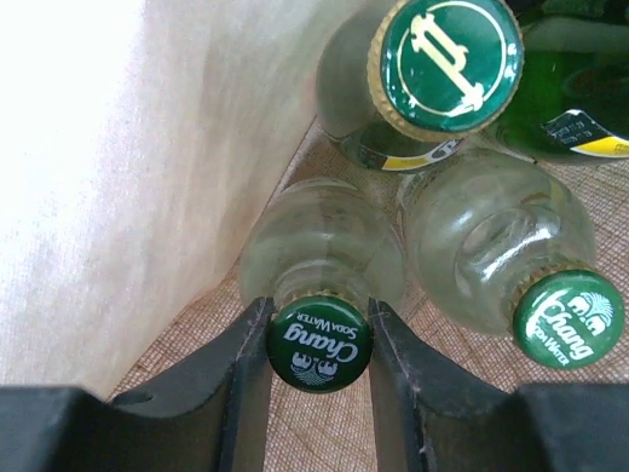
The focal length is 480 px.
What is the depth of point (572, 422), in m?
0.03
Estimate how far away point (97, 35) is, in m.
0.09
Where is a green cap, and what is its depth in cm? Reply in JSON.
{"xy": [318, 344], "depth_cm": 11.9}
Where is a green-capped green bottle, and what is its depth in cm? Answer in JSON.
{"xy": [619, 84], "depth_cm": 13.1}
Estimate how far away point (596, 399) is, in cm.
3.4
